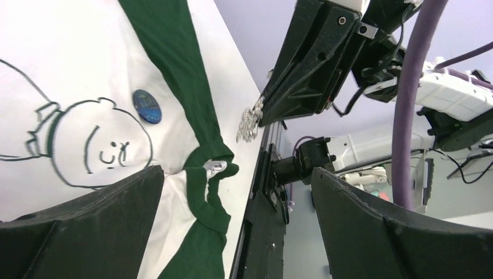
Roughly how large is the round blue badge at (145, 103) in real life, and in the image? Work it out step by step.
Actual size ≈ 4.3 cm
Edge pixels: (138, 89), (156, 123)
Size in pixels = √((156 − 138)² + (123 − 89)²) = 38 px
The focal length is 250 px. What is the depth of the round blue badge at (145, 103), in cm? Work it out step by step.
Depth = focal length × actual size / size in pixels = 250 × 4.3 / 38 = 28.3 cm
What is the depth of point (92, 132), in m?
0.222
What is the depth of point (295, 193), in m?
0.751
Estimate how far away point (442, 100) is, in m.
0.395
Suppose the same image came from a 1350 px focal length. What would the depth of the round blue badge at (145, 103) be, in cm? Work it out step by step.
Depth = focal length × actual size / size in pixels = 1350 × 4.3 / 38 = 152.8 cm
